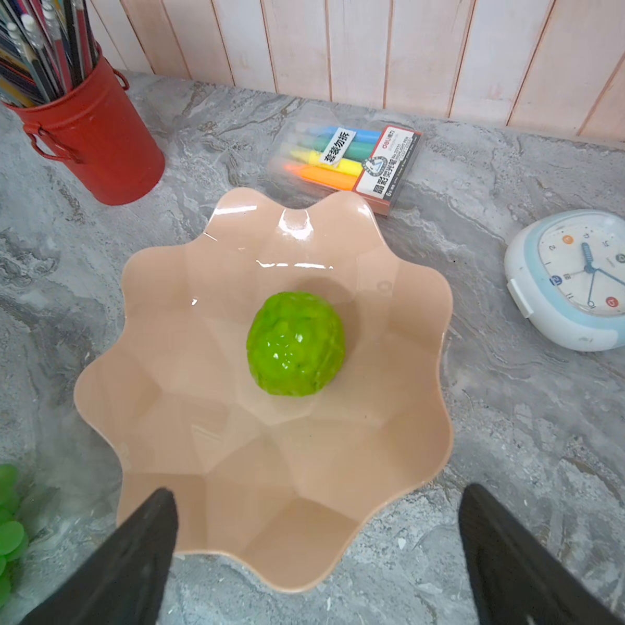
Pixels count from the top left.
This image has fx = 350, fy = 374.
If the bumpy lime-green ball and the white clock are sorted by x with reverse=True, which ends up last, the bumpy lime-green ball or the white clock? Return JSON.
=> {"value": "the bumpy lime-green ball"}
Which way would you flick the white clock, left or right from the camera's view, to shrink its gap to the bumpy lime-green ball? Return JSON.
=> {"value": "left"}
